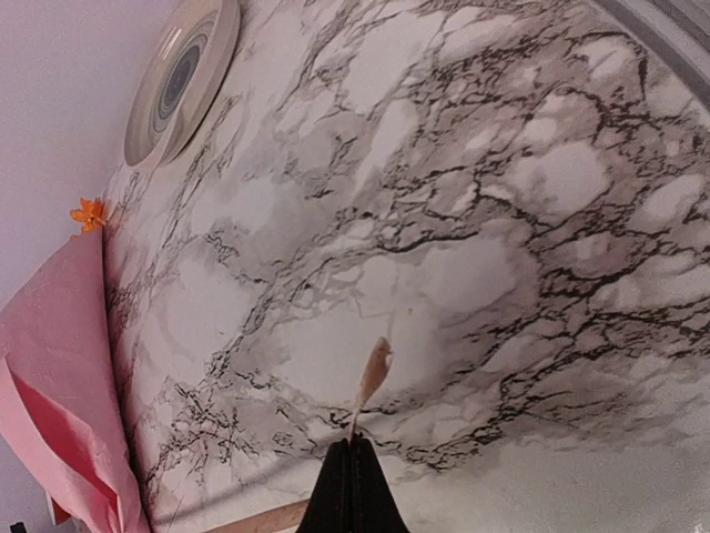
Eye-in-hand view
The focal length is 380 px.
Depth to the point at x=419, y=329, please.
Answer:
12.4 centimetres
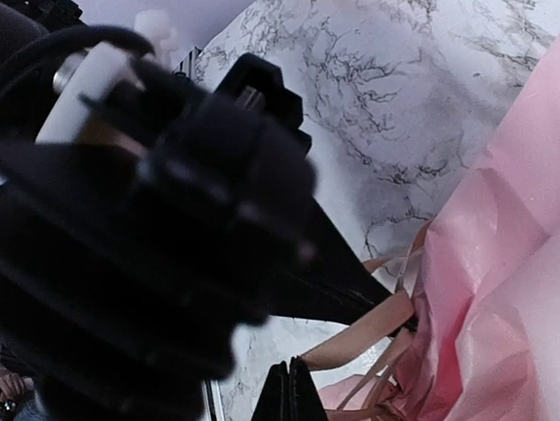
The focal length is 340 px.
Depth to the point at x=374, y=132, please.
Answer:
23.3 centimetres
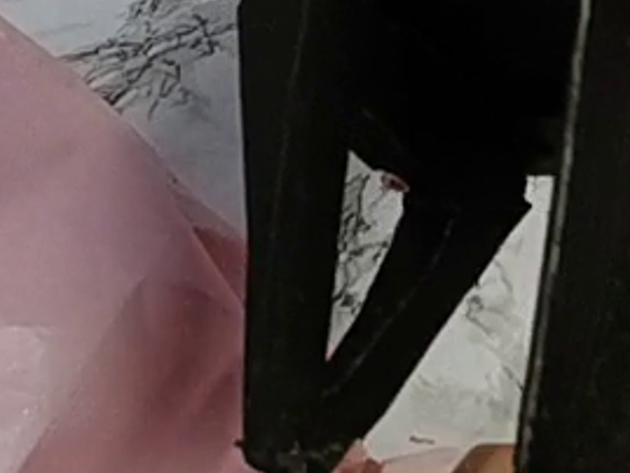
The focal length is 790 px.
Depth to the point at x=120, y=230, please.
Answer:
17.7 centimetres
